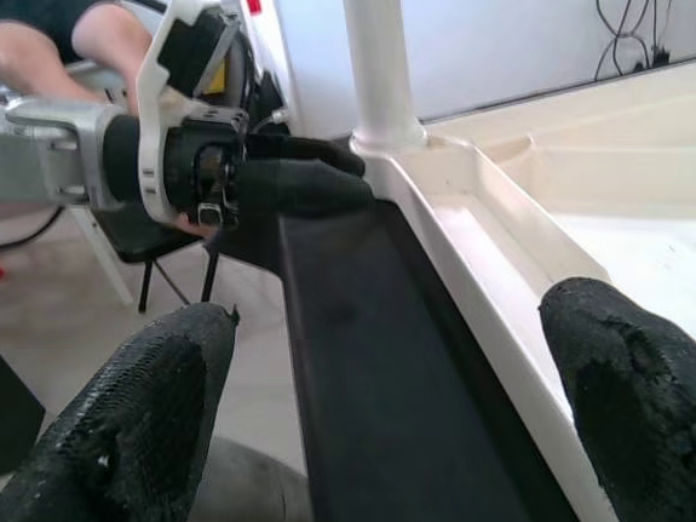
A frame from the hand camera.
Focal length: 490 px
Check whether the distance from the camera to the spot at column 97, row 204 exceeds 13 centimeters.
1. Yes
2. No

1

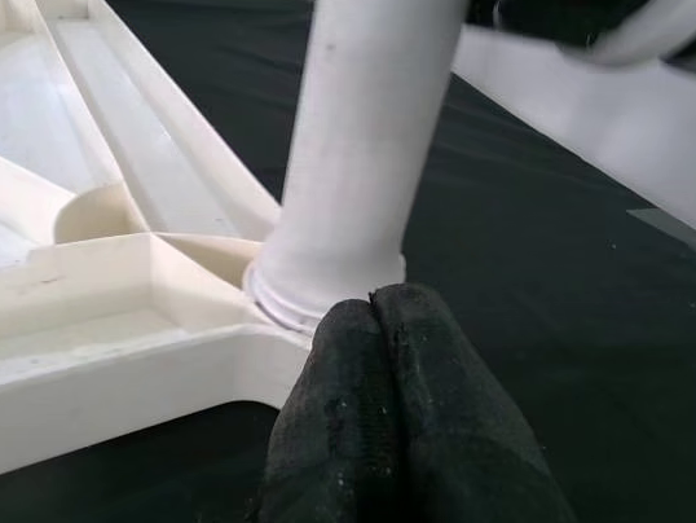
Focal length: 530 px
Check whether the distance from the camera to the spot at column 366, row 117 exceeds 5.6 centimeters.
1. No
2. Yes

2

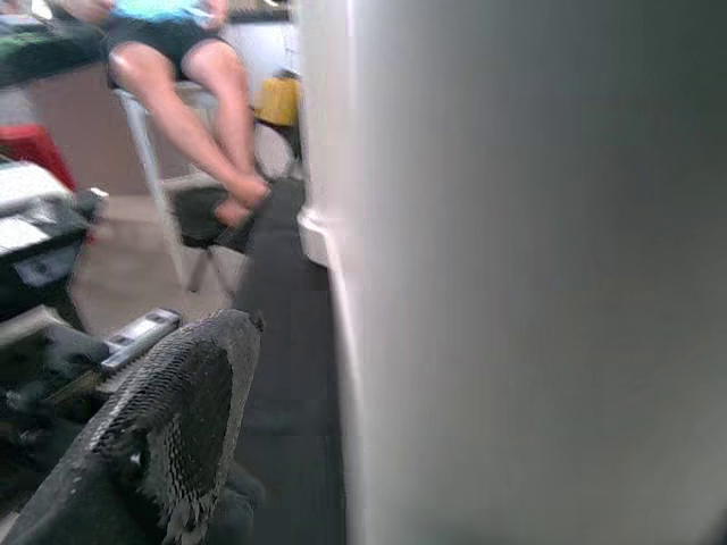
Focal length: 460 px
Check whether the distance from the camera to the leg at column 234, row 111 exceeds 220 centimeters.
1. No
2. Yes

1

